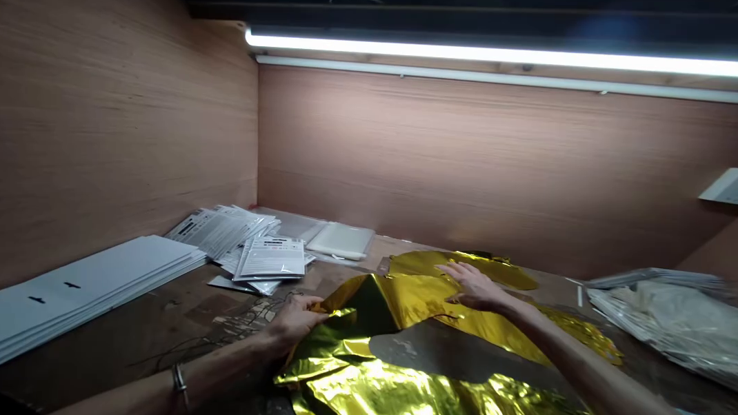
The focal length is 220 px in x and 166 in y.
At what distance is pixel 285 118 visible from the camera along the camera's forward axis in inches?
23.76

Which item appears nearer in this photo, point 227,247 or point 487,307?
point 487,307

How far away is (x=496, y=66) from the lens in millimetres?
449

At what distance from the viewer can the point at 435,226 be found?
67.8cm

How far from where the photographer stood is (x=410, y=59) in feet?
1.515

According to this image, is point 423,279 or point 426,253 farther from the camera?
point 426,253

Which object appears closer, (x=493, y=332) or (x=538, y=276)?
(x=493, y=332)

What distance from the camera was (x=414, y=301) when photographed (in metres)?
0.426

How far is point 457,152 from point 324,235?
0.466 meters

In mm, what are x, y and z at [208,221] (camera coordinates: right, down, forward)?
(-384, 46, 493)

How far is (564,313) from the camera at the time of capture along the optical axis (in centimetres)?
49.3

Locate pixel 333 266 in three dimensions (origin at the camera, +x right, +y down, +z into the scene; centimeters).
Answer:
(-8.5, 18.5, 50.6)

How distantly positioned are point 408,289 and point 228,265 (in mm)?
376

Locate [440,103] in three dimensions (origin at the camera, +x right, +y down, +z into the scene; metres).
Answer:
(0.164, -0.321, 0.512)

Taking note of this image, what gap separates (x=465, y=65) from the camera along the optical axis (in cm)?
45.3

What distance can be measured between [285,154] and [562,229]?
834 mm

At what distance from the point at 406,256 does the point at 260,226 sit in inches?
16.11

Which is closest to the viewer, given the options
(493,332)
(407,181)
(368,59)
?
(493,332)

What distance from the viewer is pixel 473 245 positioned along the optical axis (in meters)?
0.683

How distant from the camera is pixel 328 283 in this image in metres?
0.448

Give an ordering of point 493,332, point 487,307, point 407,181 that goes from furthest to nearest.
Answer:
point 407,181 > point 493,332 > point 487,307

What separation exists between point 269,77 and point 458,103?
0.493m

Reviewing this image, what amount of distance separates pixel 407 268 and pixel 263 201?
57.7cm
